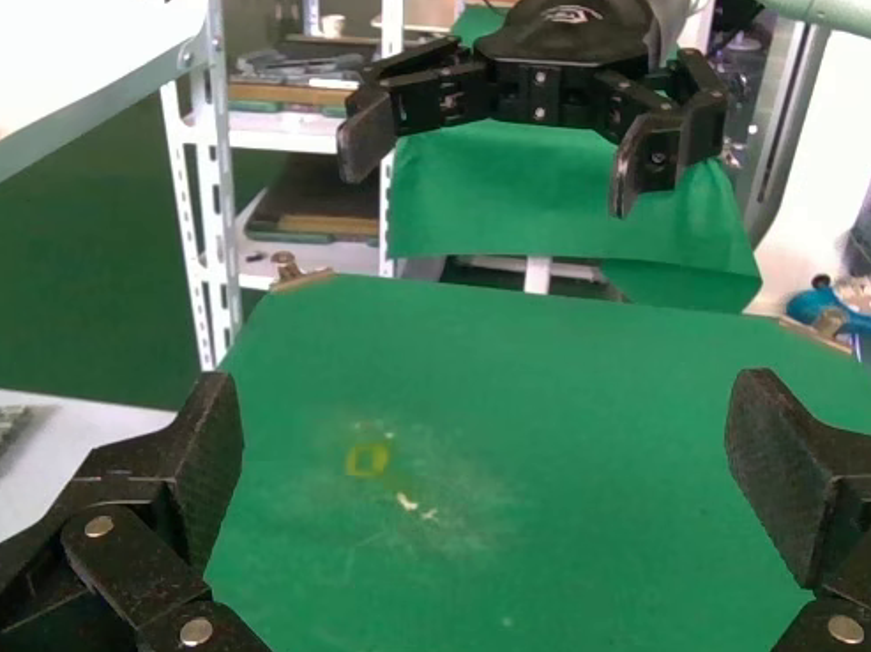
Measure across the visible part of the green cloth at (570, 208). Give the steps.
Actual span: about 63.5 cm
Opposite edges: (394, 174), (748, 243)
Span in the image = sqrt((748 - 394)^2 + (243 - 174)^2) = 361 px
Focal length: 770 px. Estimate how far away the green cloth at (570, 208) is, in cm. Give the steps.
Distance = focal length * actual span / span in the image = 770 * 63.5 / 361 = 135.4 cm
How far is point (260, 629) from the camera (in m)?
0.459
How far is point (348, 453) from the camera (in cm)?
59.9
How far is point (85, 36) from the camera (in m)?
0.554
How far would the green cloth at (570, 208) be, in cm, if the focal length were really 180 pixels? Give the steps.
Distance = focal length * actual span / span in the image = 180 * 63.5 / 361 = 31.7 cm
